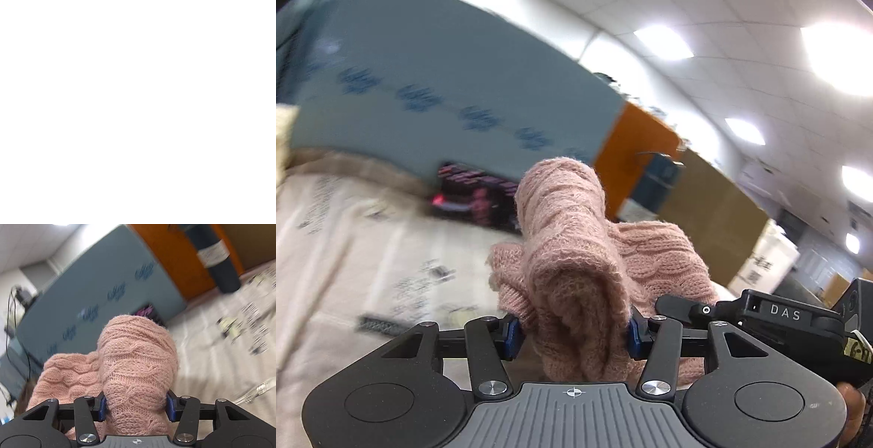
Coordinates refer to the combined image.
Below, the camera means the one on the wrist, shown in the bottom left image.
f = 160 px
Would you say the surface at 240,265 lies more than 82 cm from where the camera is?
Options: Yes | No

No

Distance of the dark blue bottle @ 212,247 relative to the orange panel @ 174,254?
Options: 11.1 cm | 5.1 cm

11.1 cm

Which has more distance from the camera: the orange panel @ 174,254 or the dark blue bottle @ 212,247?
Options: the dark blue bottle | the orange panel

the orange panel

Depth to the surface at 70,229, please.
Options: 2114.0 cm | 311.8 cm | 1116.9 cm | 590.1 cm

311.8 cm

Which is closer to where the photo was taken from, the surface at 189,445 or the surface at 94,290?
Options: the surface at 94,290 | the surface at 189,445

the surface at 189,445

Under 90 cm from the camera, the surface at 45,299?
Options: Yes | No

Yes

The surface at 56,334 is how far from the camera?
Options: 43.6 cm | 10.5 cm | 16.9 cm | 27.1 cm

43.6 cm

